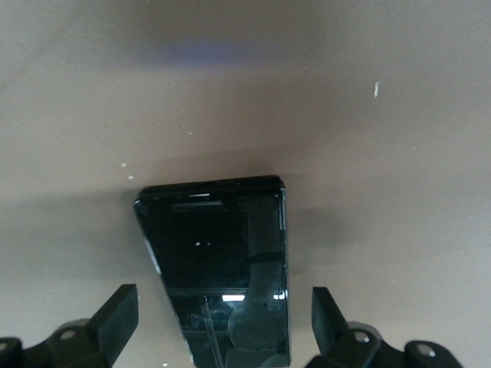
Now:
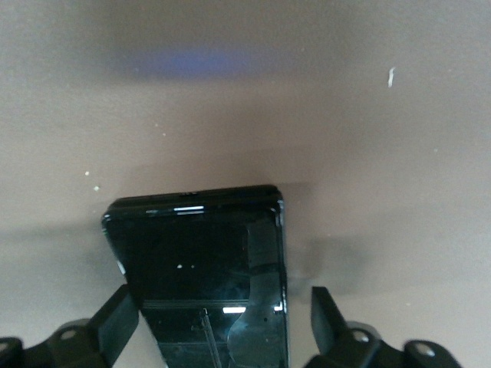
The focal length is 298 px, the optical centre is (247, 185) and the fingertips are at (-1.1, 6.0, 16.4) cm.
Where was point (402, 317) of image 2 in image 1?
[387, 292]
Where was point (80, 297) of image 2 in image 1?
[110, 272]
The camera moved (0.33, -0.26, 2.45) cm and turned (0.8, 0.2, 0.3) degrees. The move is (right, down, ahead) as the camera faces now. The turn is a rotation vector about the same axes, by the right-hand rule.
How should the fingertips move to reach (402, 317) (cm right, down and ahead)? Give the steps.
In image 1: (387, 292)
Lens distortion: small
With the camera's turn undone = (387, 292) rotated by (-0.8, -0.2, -0.3) degrees = (387, 296)
Parallax in y = 296 - 317 = -21 px
Pixels from centre = 296 - 185 = 111 px
Depth = (focal length × move down - pixels from centre × move ahead) / parallax = (298 × (-0.26) - 111 × 2.45) / (-21) = (-77.48 - 271.95) / (-21) = -349.43 / (-21) = 16.6 cm
Right of the camera ≈ 8.7 cm
Down from the camera ≈ 7.5 cm
From the fingertips = (right, down, depth) - fingertips = (8.7, 7.5, 16.6) - (-1.1, 6.0, 16.4) = (9.8, 1.5, 0.2) cm
If I closed now, would that point be between the fingertips? no
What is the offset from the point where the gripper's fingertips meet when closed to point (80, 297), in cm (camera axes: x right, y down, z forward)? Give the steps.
In image 1: (110, 272)
Lens distortion: small
With the camera's turn undone = (110, 272) rotated by (-0.8, -0.2, -0.3) degrees = (109, 277)
Parallax in x = 109 - 80 = 29 px
Pixels from centre = 109 - 247 = -138 px
Depth = (focal length × move right - pixels from centre × move ahead) / parallax = (298 × 0.33 - (-138) × 2.45) / 29 = (98.34 - (-338.1)) / 29 = 436.44 / 29 = 15.0 cm
Right of the camera ≈ -8.5 cm
Down from the camera ≈ 5.8 cm
From the fingertips = (right, down, depth) - fingertips = (-8.5, 5.8, 15.0) - (-1.1, 6.0, 16.4) = (-7.4, -0.2, -1.4) cm
If I closed now, would that point be between the fingertips? no
